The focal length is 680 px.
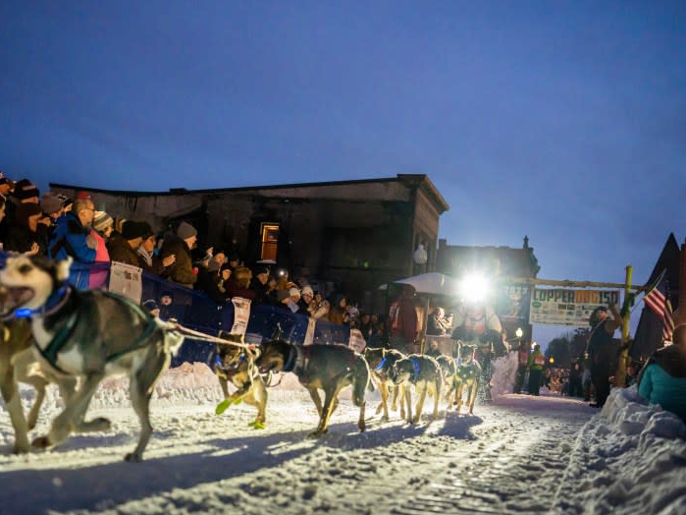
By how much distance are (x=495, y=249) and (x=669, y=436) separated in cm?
6011

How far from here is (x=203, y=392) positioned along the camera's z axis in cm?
1115

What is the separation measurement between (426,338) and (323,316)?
6.21 m

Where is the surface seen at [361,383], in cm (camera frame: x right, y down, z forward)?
(24, 162, 875)

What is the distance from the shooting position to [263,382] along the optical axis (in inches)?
335

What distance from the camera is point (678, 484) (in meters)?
4.36

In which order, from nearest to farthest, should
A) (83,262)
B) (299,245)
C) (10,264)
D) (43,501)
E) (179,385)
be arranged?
(43,501) < (10,264) < (83,262) < (179,385) < (299,245)

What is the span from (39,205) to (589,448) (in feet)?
25.7

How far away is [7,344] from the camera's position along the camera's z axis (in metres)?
4.71

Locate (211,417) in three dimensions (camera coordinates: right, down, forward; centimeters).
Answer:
(-169, 204, 864)

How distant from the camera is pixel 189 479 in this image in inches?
181

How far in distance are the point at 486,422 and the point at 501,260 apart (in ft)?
181

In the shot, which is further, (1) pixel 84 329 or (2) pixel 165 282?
(2) pixel 165 282

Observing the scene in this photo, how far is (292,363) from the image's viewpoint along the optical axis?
790 centimetres

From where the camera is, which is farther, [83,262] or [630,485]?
[83,262]

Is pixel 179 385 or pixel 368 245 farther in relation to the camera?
pixel 368 245

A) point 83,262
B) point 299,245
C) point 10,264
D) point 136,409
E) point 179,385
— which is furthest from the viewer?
point 299,245

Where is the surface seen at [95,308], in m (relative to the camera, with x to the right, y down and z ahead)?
(-1.77, 0.36, 4.78)

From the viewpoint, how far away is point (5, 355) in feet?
15.4

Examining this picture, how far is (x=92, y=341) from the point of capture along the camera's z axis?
469cm

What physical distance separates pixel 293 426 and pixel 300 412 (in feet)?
7.89

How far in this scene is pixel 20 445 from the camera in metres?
4.83

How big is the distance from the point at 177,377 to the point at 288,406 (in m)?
2.21
